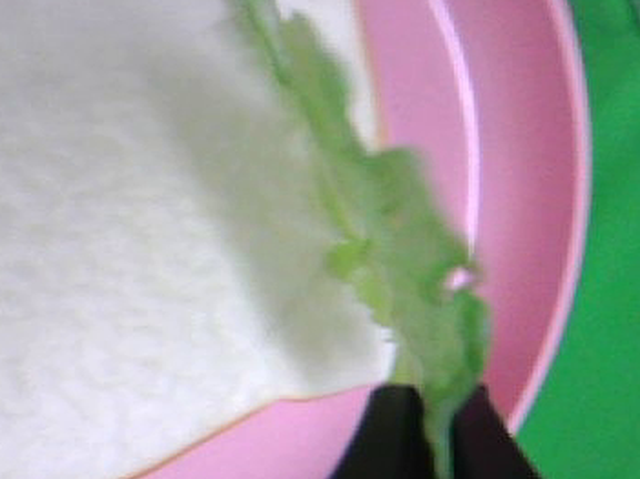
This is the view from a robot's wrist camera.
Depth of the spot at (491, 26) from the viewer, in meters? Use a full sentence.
Measured from the camera, the spot at (491, 26) is 0.200m away.
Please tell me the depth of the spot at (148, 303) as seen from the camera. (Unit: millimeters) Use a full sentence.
The spot at (148, 303) appears at a camera distance of 178mm.
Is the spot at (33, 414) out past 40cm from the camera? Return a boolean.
False
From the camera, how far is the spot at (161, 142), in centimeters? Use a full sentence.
The spot at (161, 142) is at a depth of 17.0cm.
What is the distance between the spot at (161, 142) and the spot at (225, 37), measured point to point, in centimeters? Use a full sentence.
The distance separating the spot at (161, 142) and the spot at (225, 37) is roughly 2.3cm.
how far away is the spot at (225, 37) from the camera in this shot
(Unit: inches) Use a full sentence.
The depth of the spot at (225, 37) is 6.7in.
